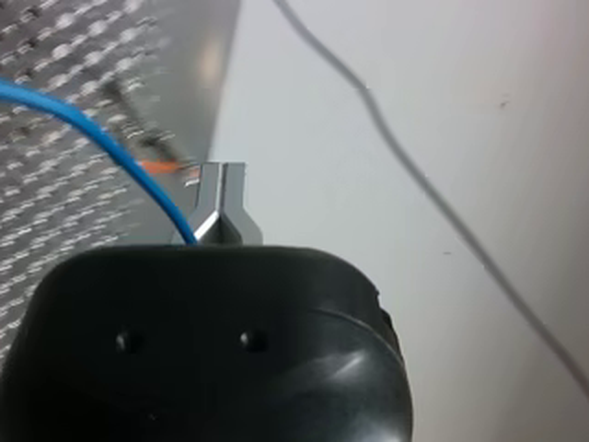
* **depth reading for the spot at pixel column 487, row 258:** 58.1 centimeters
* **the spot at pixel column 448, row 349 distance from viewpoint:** 61.4 centimeters
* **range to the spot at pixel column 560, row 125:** 54.6 centimeters
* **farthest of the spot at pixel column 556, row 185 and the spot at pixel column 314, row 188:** the spot at pixel column 556, row 185
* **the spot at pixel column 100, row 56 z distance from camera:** 36.5 centimeters
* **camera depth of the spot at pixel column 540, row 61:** 50.6 centimeters
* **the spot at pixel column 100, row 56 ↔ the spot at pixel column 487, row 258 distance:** 41.7 centimeters
